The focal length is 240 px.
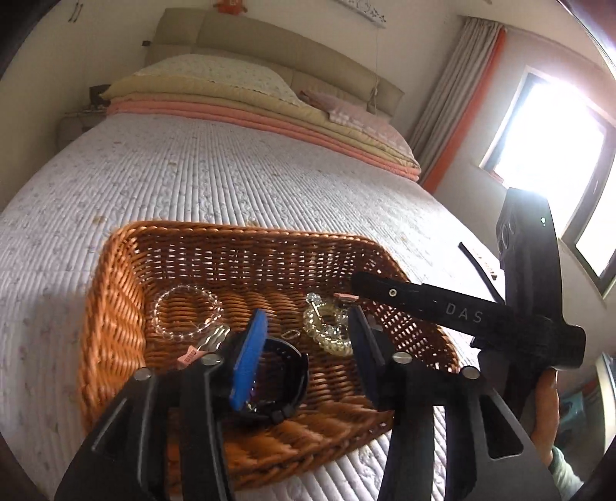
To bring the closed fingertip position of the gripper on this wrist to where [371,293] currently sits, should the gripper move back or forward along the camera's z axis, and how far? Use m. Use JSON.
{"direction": "forward", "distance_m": 0.037}

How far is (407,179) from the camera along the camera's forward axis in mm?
1314

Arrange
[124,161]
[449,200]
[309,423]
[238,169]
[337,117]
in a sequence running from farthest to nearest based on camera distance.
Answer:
1. [449,200]
2. [337,117]
3. [238,169]
4. [124,161]
5. [309,423]

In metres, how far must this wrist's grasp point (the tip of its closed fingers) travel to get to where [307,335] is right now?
0.077

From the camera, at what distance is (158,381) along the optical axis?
0.211ft

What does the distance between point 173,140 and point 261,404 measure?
23.74 inches

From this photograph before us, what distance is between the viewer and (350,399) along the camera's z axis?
0.168m

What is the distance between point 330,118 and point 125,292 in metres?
1.075

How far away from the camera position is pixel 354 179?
753mm

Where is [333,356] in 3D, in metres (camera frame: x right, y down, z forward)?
(0.022, 0.088, 0.193)

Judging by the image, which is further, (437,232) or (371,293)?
(437,232)

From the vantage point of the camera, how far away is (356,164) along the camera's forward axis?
1.010 meters

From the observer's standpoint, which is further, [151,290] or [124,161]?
[124,161]

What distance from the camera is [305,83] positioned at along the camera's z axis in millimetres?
1252

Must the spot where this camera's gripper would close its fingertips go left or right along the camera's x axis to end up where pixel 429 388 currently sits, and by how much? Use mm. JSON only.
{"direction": "right", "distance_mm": 41}

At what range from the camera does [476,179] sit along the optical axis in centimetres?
152.9

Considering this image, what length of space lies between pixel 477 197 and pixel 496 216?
227 millimetres

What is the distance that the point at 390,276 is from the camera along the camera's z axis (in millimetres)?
256

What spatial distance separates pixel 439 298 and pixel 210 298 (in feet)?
0.562

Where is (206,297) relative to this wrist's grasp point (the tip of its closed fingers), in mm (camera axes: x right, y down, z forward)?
(-87, 1, 58)

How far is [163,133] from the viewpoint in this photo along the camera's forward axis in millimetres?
490

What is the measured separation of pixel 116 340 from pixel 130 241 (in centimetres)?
8.0

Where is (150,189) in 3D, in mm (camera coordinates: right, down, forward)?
(-241, -101, 295)

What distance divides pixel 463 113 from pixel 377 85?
2.608 ft

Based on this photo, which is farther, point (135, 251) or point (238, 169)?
point (238, 169)

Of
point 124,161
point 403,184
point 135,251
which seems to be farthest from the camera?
point 403,184

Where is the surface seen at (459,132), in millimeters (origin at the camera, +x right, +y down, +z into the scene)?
(1297, -1052, 1523)
